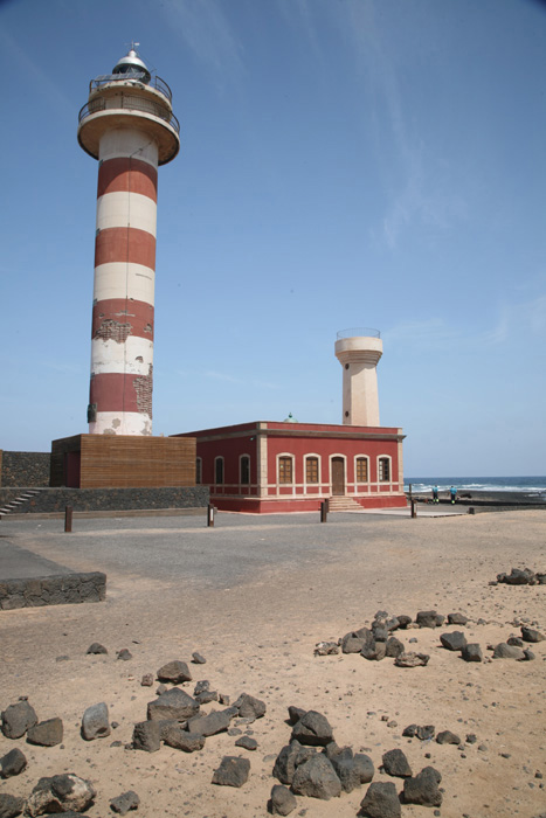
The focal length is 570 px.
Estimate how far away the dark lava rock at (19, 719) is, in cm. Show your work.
Edge pixels: (2, 733), (32, 706)
Real size ≈ 28.3 cm
Size in pixels = sqrt((32 - 2)^2 + (733 - 706)^2) = 40 px
Distance = focal length * real size / size in pixels = 570 * 28.3 / 40 = 403.3 cm
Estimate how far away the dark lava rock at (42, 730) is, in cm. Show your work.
Edge pixels: (27, 733), (63, 733)
Real size ≈ 24.7 cm
Size in pixels = 63 - 27 = 36 px
Distance = focal length * real size / size in pixels = 570 * 24.7 / 36 = 391.1 cm
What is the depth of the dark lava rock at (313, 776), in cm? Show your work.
Edge pixels: (291, 784), (341, 784)
Real size ≈ 29.6 cm
Size in pixels = 341 - 291 = 50 px
Distance = focal length * real size / size in pixels = 570 * 29.6 / 50 = 337.4 cm
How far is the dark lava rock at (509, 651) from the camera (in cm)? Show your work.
Edge pixels: (493, 651), (524, 654)
Real size ≈ 30.8 cm
Size in pixels = sqrt((524 - 493)^2 + (654 - 651)^2) = 31 px
Distance = focal length * real size / size in pixels = 570 * 30.8 / 31 = 566.3 cm
